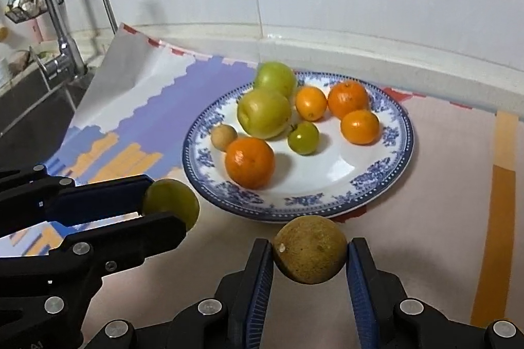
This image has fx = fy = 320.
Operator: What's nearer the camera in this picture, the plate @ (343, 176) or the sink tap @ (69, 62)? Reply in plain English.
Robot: Comparing the plate @ (343, 176) with the sink tap @ (69, 62), the nearer to the camera is the plate.
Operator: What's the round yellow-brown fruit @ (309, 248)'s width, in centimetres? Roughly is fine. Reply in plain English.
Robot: The breadth of the round yellow-brown fruit @ (309, 248) is about 3 centimetres.
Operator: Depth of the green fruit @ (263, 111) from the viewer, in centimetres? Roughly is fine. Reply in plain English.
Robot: The estimated depth of the green fruit @ (263, 111) from the camera is 28 centimetres.
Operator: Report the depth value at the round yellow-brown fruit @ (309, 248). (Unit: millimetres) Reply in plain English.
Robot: The depth of the round yellow-brown fruit @ (309, 248) is 107 millimetres.
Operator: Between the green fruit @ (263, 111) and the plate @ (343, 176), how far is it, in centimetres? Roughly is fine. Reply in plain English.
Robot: As the crow flies, the plate @ (343, 176) to the green fruit @ (263, 111) is 9 centimetres.
